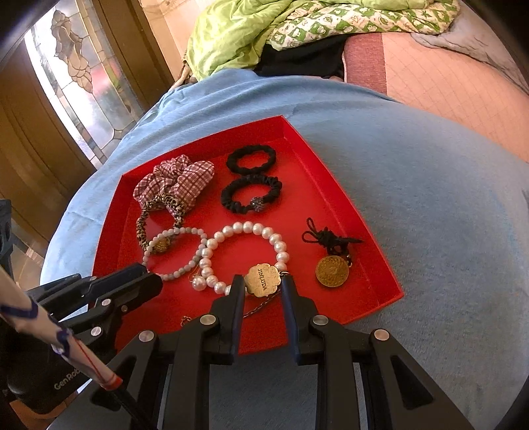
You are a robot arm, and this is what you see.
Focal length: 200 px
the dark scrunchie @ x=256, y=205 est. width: 2.3 inches
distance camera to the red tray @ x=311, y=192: 7.5 inches
